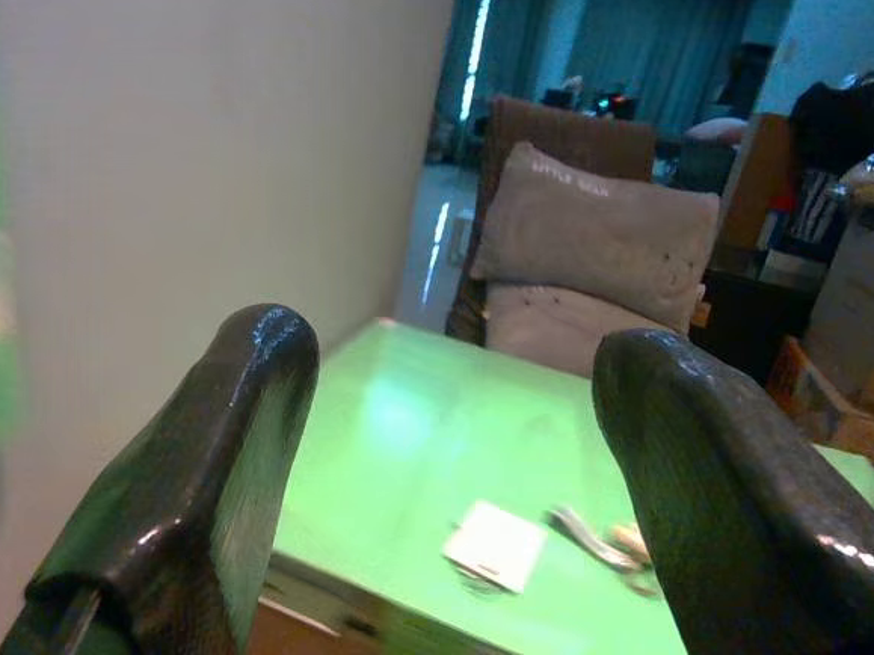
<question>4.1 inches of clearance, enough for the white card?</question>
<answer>Yes.</answer>
